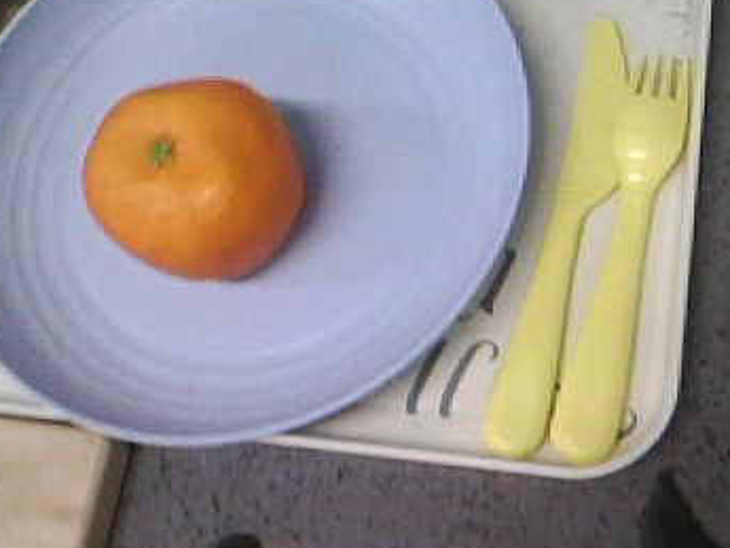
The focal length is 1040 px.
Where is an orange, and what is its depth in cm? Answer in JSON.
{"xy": [195, 183], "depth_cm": 33.7}
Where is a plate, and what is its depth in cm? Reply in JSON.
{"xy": [326, 3], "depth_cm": 41.9}
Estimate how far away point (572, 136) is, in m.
0.38
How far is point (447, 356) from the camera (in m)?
0.36
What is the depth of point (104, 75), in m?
0.43
